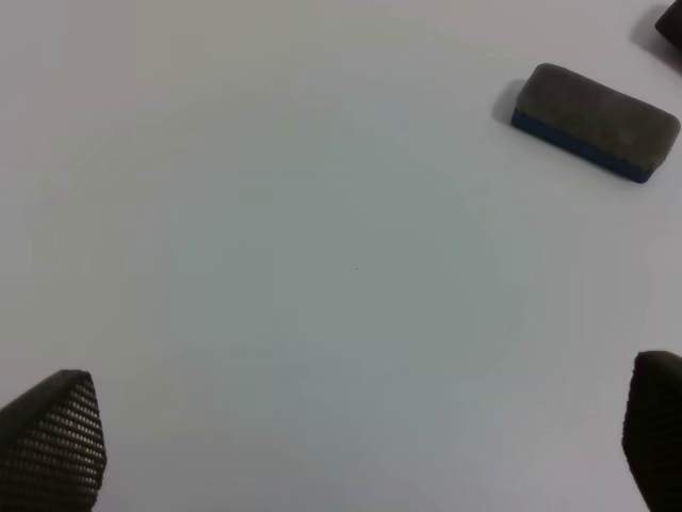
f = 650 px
Question: How far away from the viewer does the spot at pixel x=298, y=162 sit?
Answer: 46.8cm.

Question: What's the camera's distance to the spot at pixel x=29, y=33?
Answer: 52.3cm.

Question: The spot at pixel x=241, y=418 is how far from the camera?
Answer: 36.5cm.

